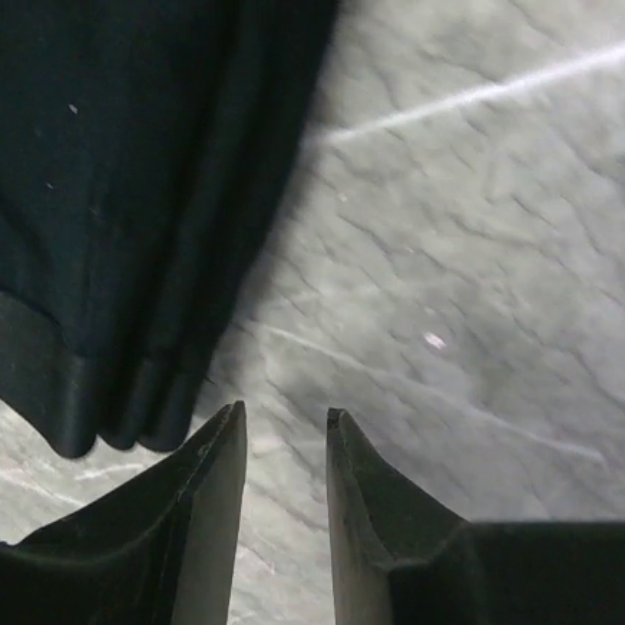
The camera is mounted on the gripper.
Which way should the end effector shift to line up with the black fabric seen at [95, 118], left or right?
left

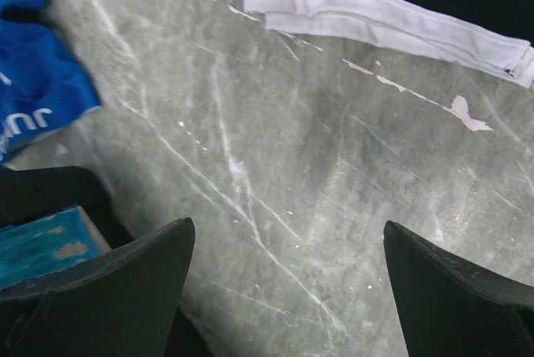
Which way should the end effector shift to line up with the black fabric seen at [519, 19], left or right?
right

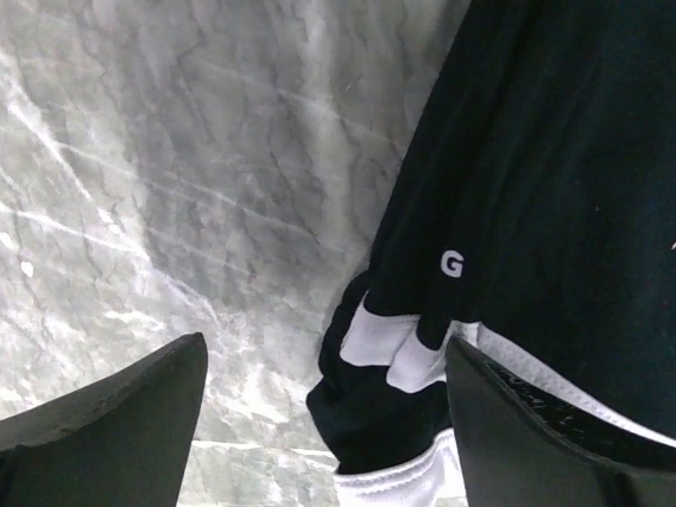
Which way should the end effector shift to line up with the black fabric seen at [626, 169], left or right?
right

